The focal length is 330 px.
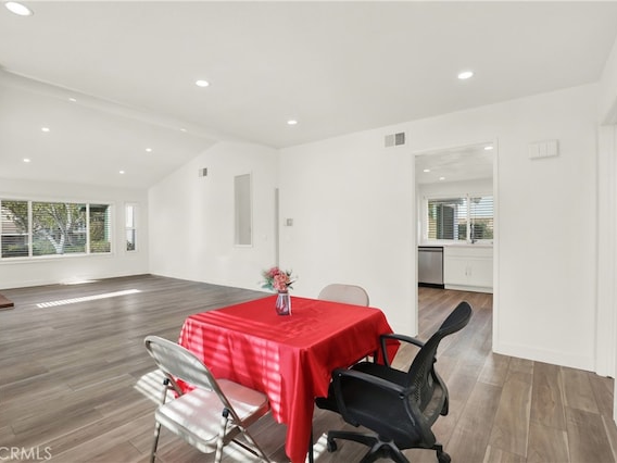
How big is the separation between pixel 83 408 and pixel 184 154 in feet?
21.3

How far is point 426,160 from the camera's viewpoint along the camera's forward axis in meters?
5.64

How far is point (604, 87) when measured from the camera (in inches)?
115

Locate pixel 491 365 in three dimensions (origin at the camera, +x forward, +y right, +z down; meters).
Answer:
(3.33, 1.81, 1.33)

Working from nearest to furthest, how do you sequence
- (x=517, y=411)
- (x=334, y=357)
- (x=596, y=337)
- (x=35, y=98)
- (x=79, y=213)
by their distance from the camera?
(x=334, y=357) → (x=517, y=411) → (x=596, y=337) → (x=35, y=98) → (x=79, y=213)

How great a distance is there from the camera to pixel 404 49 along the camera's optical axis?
8.36 ft

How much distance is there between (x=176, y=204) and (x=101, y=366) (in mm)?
6234

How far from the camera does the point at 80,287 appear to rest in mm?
7587

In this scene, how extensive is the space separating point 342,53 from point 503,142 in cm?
220

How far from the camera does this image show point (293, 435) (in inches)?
63.5

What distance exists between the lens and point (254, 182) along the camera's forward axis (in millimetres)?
6986

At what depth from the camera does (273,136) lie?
4886 millimetres

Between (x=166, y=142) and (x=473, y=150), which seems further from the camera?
(x=166, y=142)

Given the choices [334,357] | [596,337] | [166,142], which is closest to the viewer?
[334,357]

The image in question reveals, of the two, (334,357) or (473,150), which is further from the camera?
(473,150)

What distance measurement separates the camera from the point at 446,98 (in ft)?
11.6

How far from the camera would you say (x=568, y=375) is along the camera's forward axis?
10.3ft

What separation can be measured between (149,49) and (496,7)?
242cm

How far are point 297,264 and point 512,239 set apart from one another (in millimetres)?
3037

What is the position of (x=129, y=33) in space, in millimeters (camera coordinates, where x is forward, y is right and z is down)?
(2238, -1263, -1398)

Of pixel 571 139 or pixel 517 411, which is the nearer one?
pixel 517 411

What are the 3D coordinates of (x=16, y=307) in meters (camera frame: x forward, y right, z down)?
(5.56, -5.21, 1.35)

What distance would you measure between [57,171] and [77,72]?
6.10 meters
